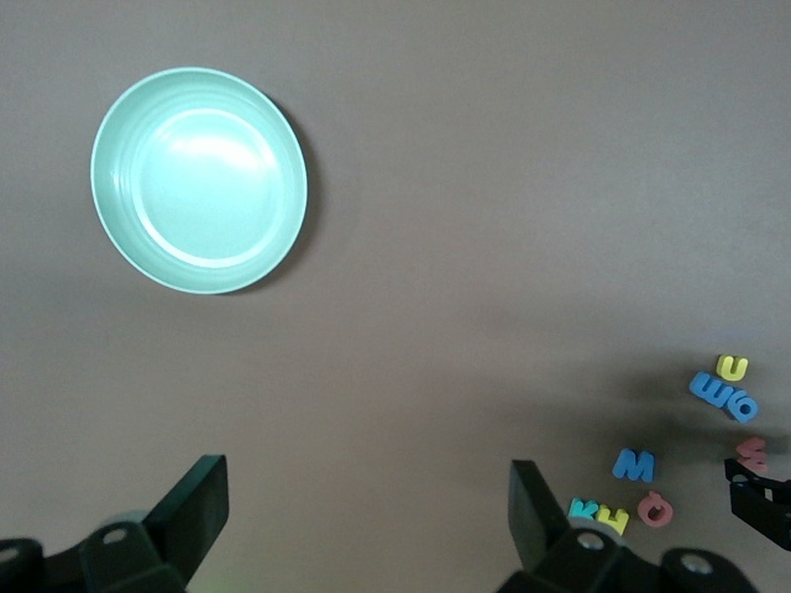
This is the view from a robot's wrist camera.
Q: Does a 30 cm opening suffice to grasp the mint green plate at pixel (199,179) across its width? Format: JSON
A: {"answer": true}
